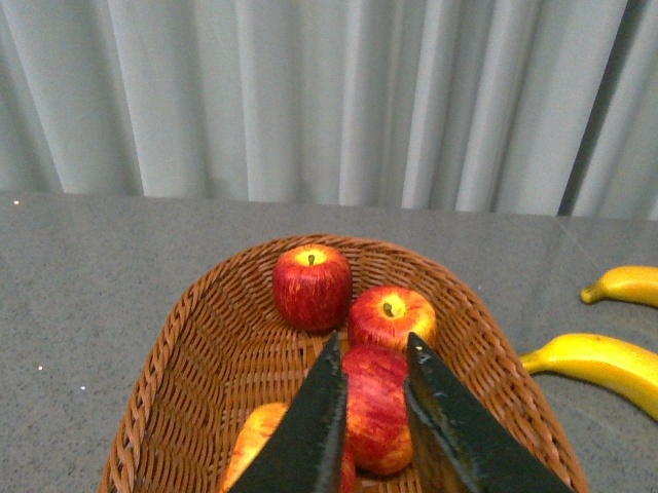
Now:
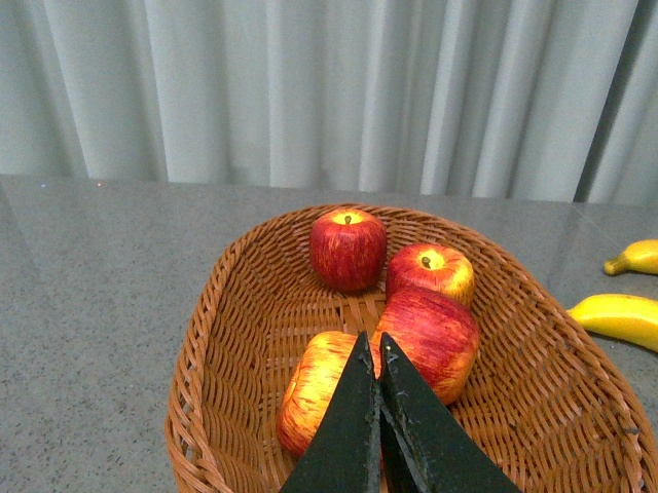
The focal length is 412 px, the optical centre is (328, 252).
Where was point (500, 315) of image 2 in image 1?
[462, 363]
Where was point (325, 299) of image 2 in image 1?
[289, 339]
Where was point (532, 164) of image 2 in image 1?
[516, 176]
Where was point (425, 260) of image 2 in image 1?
[386, 307]
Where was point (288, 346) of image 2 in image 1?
[246, 395]
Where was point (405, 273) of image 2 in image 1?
[364, 323]
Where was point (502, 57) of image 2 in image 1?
[483, 68]
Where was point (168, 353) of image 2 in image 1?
[124, 402]
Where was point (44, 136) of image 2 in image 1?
[16, 149]
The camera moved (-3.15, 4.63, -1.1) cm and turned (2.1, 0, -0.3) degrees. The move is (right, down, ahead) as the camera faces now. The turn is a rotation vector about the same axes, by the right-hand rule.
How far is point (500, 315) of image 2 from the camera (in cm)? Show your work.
In image 1: (462, 363)
Lens distortion: small
Corrected for the turn = (462, 363) rotated by (-2.1, 0, 0.3) degrees = (463, 380)
Shift in y = 380 − 315 = 65 px
Pixels from centre = 380 − 252 = 128 px
Depth = (focal length × move down − pixels from centre × move ahead) ÷ shift = (412 × 4.63 − 128 × (-1.1)) ÷ 65 = (1907.56 − (-140.8)) ÷ 65 = 2048.36 ÷ 65 = 31.5 cm
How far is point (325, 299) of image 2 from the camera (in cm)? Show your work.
In image 1: (289, 339)
Lens distortion: small
Corrected for the turn = (289, 339) rotated by (-2.1, 0, 0.3) degrees = (288, 355)
Shift in y = 355 − 299 = 56 px
Pixels from centre = 355 − 252 = 103 px
Depth = (focal length × move down − pixels from centre × move ahead) ÷ shift = (412 × 4.63 − 103 × (-1.1)) ÷ 56 = (1907.56 − (-113.3)) ÷ 56 = 2020.86 ÷ 56 = 36.1 cm
